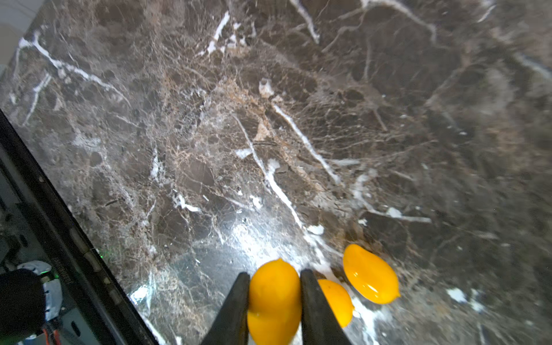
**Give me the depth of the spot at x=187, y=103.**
Its depth is about 7.3 inches.

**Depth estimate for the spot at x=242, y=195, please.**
It's roughly 6.7 inches from the lens.

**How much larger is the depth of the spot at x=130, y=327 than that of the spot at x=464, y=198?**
Around 2.7 inches, I think.

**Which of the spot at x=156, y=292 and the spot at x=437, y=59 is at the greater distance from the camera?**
Looks like the spot at x=156, y=292.

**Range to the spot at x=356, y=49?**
It's roughly 6.1 inches from the lens.

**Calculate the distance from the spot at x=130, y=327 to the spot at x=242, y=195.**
My estimate is 7.4 inches.

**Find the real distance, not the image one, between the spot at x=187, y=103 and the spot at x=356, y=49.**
Around 6.1 inches, point to point.

